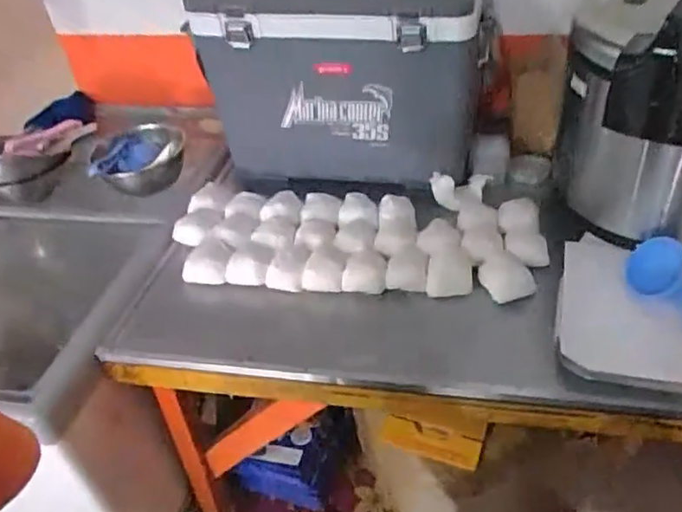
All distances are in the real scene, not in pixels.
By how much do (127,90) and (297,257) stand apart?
2.713ft

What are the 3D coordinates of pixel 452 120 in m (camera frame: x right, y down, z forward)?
(0.202, -0.244, 1.059)

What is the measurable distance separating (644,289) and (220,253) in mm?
683

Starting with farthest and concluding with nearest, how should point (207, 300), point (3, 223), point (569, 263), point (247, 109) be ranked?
point (3, 223), point (247, 109), point (207, 300), point (569, 263)

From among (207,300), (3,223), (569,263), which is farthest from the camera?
(3,223)

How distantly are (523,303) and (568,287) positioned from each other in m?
0.07

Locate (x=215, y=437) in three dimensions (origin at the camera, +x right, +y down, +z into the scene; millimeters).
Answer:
(-225, 326, 1113)

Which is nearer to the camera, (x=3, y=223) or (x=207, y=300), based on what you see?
(x=207, y=300)

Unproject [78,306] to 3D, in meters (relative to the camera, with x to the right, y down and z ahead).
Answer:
(-0.562, 0.107, 1.342)

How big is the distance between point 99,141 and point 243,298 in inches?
21.98

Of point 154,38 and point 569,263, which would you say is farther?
point 154,38

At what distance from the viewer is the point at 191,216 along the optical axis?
3.673 ft

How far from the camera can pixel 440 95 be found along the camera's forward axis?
3.372ft

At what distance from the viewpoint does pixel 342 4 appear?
1029mm

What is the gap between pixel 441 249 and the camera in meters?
0.98

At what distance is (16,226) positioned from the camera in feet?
4.27

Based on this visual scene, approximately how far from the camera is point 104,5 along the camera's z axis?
4.421 feet

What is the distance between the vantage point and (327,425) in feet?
4.20

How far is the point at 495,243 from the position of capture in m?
0.99

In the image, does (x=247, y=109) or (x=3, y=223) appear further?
(x=3, y=223)

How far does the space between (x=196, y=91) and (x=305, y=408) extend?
0.82 m

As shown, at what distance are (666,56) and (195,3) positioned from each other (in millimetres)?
756

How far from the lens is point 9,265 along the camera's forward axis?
1352 mm
